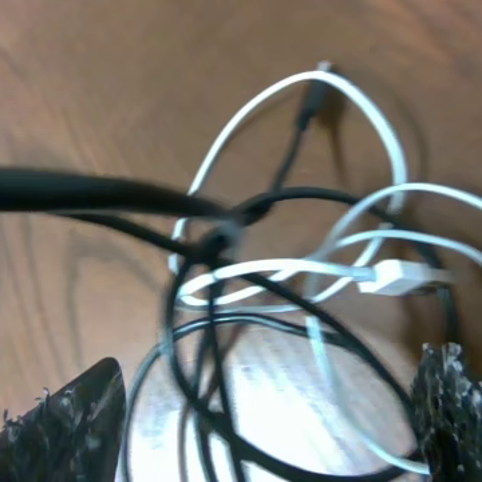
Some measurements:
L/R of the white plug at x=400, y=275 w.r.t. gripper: right
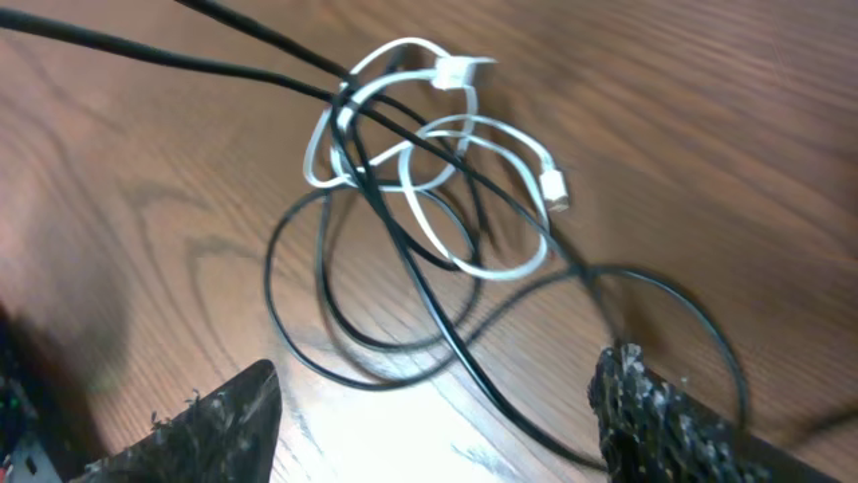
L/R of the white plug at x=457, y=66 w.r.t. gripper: right
